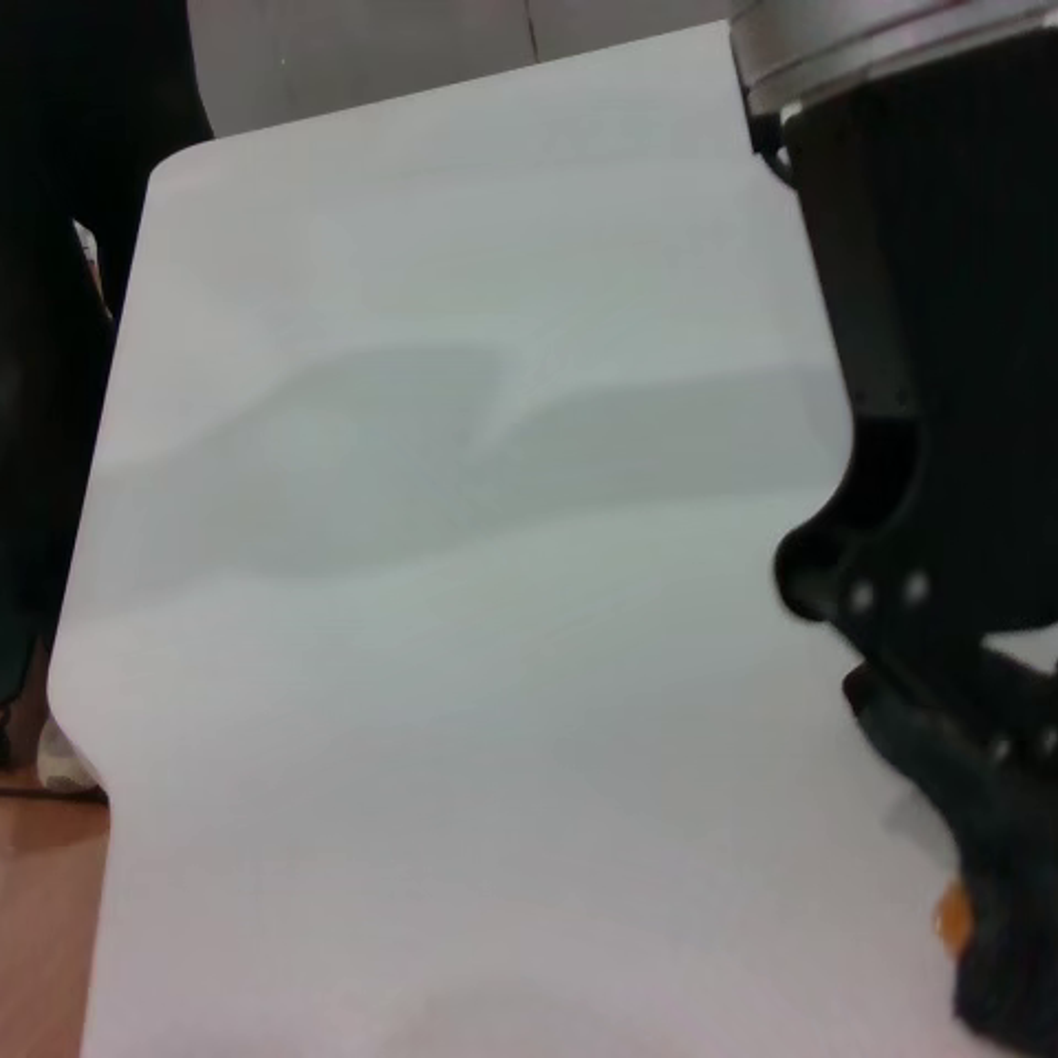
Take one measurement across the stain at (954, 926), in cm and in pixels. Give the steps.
Physical span ≈ 1.6 cm
Opposite edges: (954, 880), (954, 957)
Apparent span = 957 − 880 = 77 px
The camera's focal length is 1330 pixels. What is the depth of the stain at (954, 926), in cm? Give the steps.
Depth = focal length × physical span / apparent span = 1330 × 1.6 / 77 = 27.6 cm
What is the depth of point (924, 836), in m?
0.29
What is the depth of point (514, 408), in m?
0.44
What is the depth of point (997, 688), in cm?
24.8
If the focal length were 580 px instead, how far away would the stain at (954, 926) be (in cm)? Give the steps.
Depth = focal length × physical span / apparent span = 580 × 1.6 / 77 = 12.1 cm
